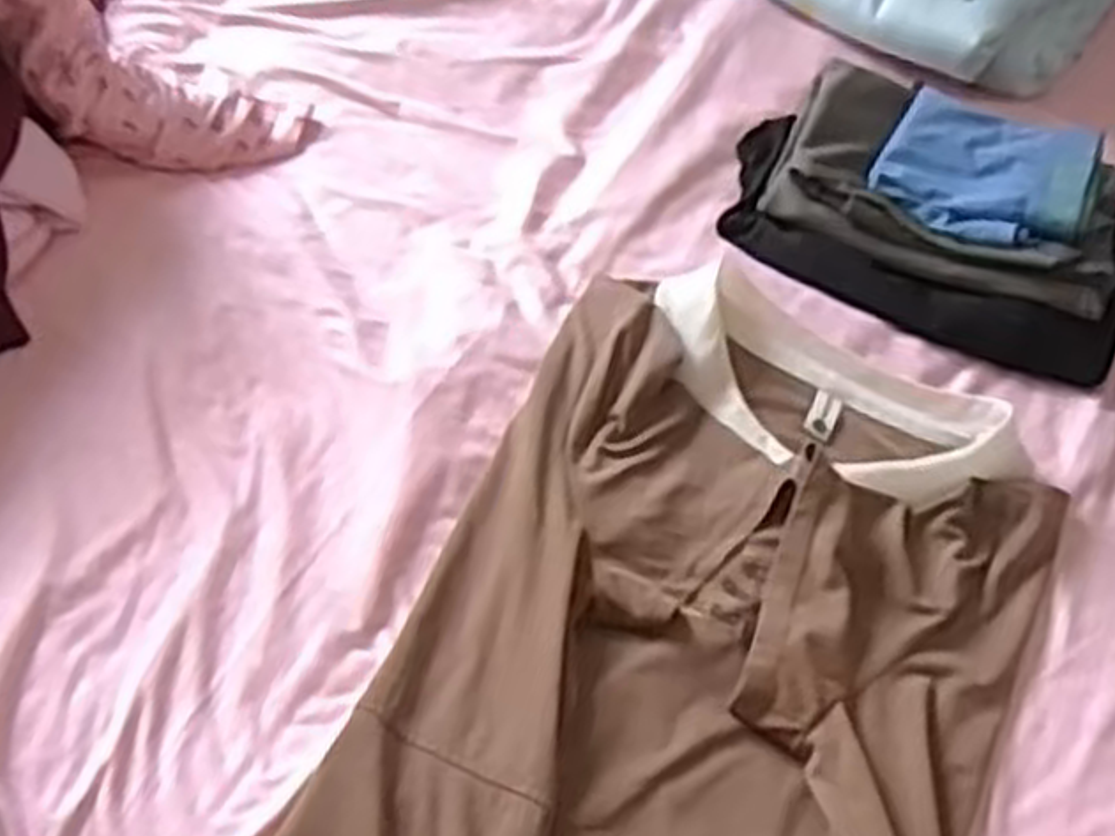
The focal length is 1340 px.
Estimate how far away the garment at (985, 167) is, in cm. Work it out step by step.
Edges: (880, 148), (1096, 207)
Real size ~ 16.1 cm
Size in pixels = sqrt((1096 - 880)**2 + (207 - 148)**2) = 224 px
Depth = focal length * real size / size in pixels = 1340 * 16.1 / 224 = 96.3 cm
